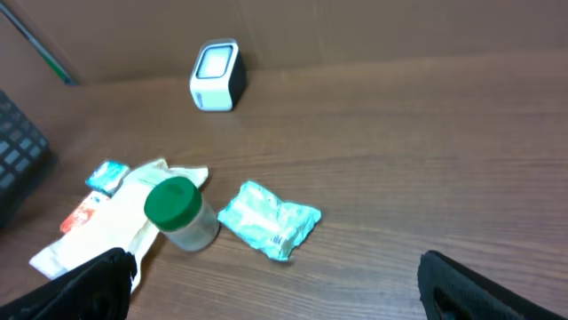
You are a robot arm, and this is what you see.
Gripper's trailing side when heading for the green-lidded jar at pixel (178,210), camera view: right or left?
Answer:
right
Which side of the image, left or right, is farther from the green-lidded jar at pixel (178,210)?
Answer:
right
